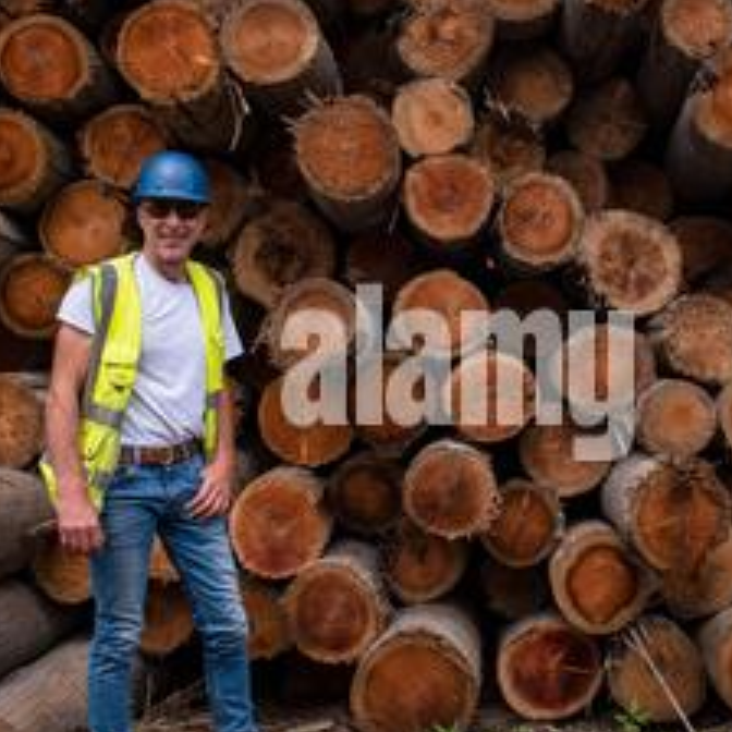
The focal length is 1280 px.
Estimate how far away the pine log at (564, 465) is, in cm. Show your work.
Edges: (522, 434), (598, 487)
Actual span ≈ 35.4 cm
Apparent span = √((598 − 522)² + (487 − 434)²) = 93 px
Depth = focal length × actual span ÷ apparent span = 1280 × 35.4 ÷ 93 = 487.2 cm
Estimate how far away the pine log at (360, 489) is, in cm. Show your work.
Edges: (365, 451), (365, 536)
Actual span ≈ 33.3 cm
Apparent span = 536 − 451 = 85 px
Depth = focal length × actual span ÷ apparent span = 1280 × 33.3 ÷ 85 = 501.5 cm
